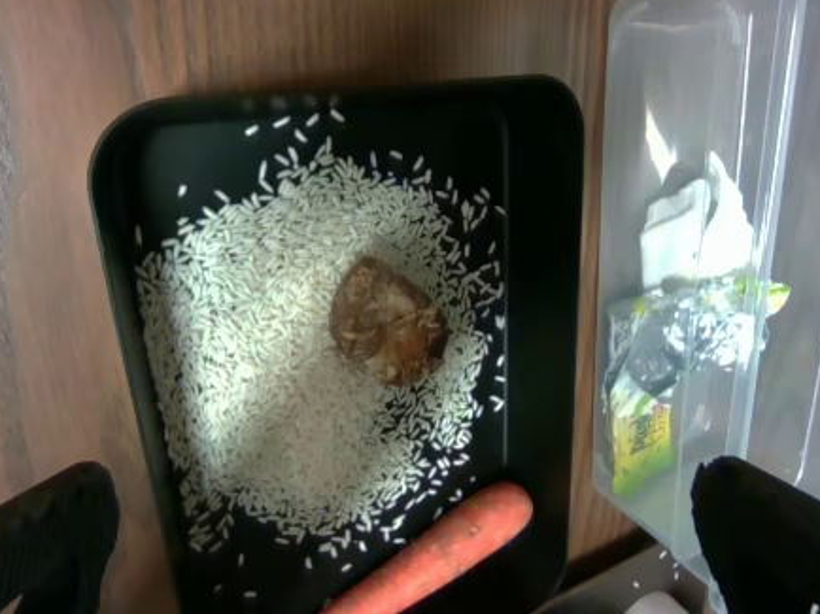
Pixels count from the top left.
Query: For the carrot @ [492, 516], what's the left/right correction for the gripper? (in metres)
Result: right by 0.044
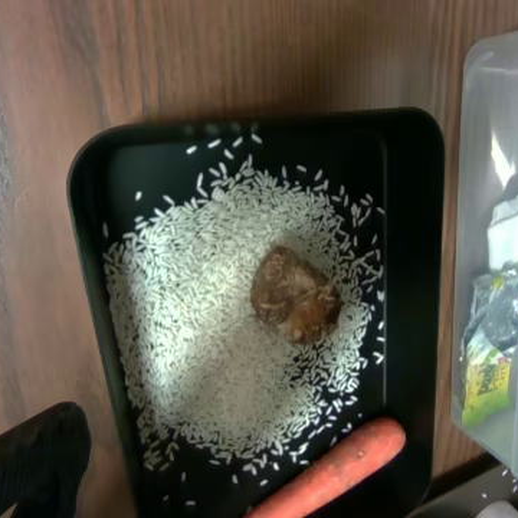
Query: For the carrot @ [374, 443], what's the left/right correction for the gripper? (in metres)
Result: right by 0.044
